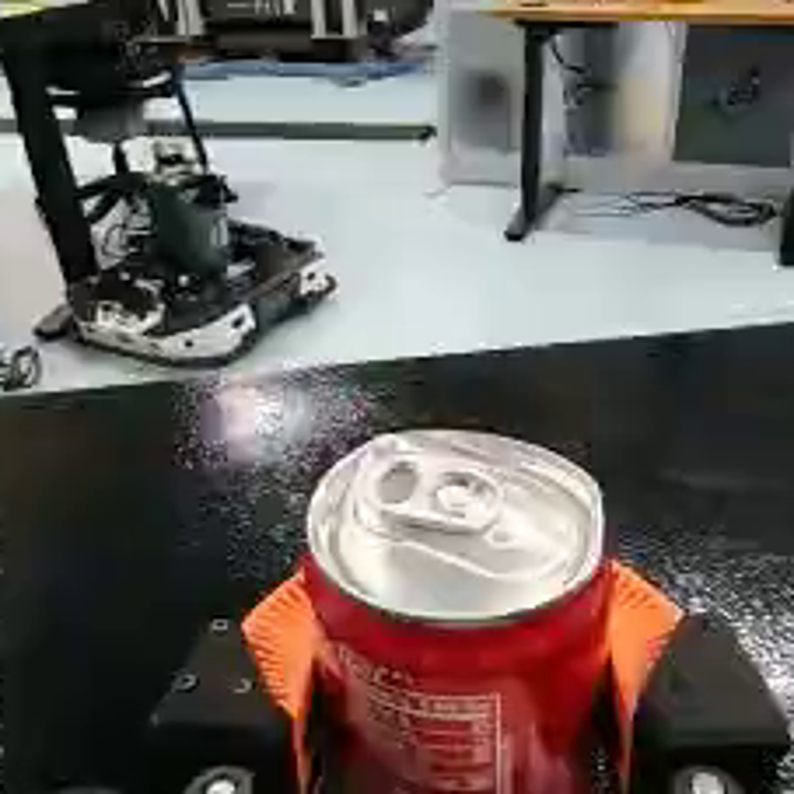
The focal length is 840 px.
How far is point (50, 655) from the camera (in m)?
0.262
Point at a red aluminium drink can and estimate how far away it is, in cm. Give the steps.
Position in the image: (459, 571)
Endpoints: (334, 708), (599, 681)
Span in pixels = √((599 − 334)² + (708 − 681)²) = 266 px
Physical span ≈ 4.7 cm
Depth = focal length × physical span ÷ span in pixels = 840 × 4.7 ÷ 266 = 14.8 cm
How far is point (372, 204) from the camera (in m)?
3.169
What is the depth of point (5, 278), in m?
2.644
